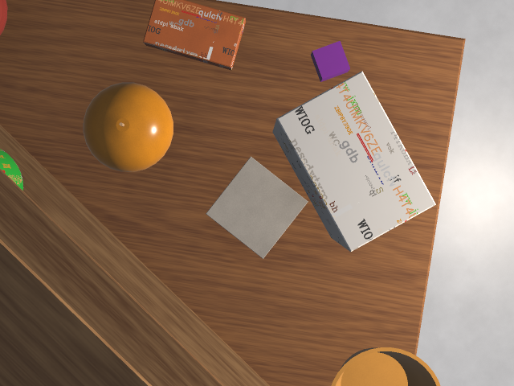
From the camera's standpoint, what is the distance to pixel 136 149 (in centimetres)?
75.3

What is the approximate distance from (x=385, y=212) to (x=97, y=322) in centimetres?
20.9

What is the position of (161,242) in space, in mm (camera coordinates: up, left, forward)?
(-42, 81, 815)

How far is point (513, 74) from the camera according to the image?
156.0cm

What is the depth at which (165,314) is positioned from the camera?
80.9cm

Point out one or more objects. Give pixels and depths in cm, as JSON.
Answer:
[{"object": "cube", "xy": [256, 207], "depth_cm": 75.7}]

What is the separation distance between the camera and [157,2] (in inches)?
31.11

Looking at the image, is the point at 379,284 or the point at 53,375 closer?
the point at 53,375

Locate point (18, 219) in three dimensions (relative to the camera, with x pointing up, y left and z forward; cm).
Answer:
(-1.8, 16.3, 65.5)

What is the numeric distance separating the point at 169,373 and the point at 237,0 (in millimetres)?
1003

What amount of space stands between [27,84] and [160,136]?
13.8 centimetres

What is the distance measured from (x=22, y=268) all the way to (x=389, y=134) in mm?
266

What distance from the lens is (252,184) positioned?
2.483 feet

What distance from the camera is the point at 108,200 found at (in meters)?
0.815

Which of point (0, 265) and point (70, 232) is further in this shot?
point (70, 232)

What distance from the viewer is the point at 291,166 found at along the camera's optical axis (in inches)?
31.89

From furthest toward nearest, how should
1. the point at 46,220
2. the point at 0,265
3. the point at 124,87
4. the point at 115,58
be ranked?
the point at 115,58, the point at 124,87, the point at 46,220, the point at 0,265

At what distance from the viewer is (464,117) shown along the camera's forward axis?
1561 millimetres
